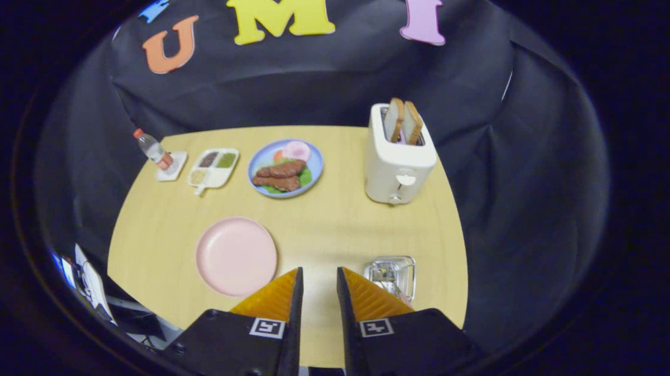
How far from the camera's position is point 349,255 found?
1.268 ft

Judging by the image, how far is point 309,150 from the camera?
538 millimetres

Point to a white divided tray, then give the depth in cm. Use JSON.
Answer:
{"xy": [213, 168], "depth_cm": 50.1}

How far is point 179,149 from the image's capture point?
58.3 cm

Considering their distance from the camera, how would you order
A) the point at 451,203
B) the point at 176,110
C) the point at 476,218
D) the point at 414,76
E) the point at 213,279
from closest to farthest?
the point at 213,279 → the point at 451,203 → the point at 414,76 → the point at 176,110 → the point at 476,218

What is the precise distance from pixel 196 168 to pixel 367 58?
69.4cm

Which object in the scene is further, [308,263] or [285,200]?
[285,200]

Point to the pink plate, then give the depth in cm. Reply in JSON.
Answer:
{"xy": [237, 257], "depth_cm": 36.3}

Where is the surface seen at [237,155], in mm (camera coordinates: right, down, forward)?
(-296, -113, 532)

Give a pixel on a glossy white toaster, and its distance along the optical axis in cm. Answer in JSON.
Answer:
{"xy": [397, 160], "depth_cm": 33.6}

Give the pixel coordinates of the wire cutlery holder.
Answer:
(393, 275)

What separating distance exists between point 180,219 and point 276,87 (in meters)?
0.59

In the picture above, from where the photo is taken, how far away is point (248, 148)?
575 mm

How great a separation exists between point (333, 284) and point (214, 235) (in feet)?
0.99

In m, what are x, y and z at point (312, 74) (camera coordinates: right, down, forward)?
(-0.070, -0.443, 0.545)

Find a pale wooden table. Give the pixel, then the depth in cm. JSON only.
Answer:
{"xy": [321, 226], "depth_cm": 42.9}

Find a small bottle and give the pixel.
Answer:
(154, 148)

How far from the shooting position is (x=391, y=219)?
0.44m

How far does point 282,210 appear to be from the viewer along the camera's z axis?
451 mm

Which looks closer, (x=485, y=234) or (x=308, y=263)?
(x=308, y=263)

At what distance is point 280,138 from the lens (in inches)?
23.63

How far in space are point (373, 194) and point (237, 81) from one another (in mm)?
650

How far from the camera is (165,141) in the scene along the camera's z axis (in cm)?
62.5
